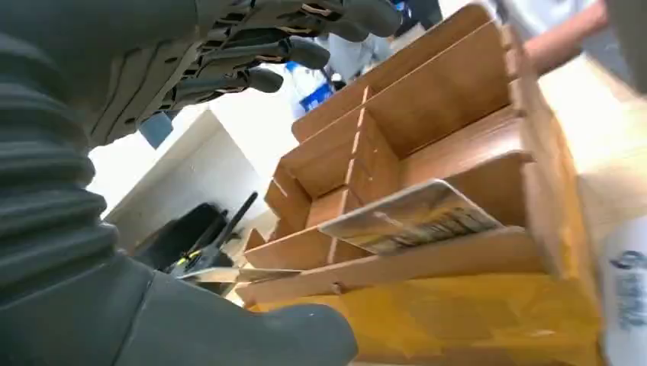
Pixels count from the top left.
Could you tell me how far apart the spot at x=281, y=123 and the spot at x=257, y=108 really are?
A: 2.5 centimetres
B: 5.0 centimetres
B
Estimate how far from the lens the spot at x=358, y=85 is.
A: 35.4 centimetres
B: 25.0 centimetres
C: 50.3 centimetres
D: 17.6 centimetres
B
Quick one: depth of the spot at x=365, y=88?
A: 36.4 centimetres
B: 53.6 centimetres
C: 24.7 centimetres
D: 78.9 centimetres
C
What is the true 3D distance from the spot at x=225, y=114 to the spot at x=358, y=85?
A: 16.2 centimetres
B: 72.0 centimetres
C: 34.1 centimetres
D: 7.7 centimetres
C
